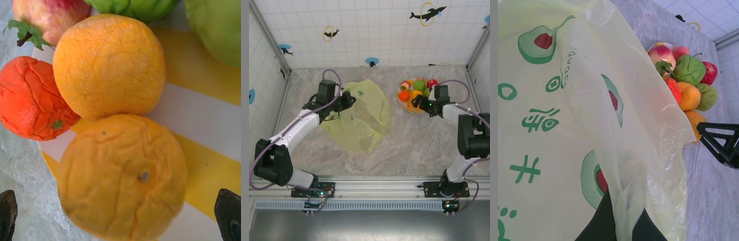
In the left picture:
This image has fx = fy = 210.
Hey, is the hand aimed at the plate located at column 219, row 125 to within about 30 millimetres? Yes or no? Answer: no
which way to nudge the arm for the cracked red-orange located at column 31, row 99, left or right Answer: left
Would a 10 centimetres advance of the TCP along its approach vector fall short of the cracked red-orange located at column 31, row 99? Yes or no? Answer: no
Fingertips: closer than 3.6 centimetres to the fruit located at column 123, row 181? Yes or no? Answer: yes
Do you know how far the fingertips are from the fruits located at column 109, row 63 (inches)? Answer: 2.5 inches
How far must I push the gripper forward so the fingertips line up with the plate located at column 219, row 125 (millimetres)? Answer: 38 millimetres
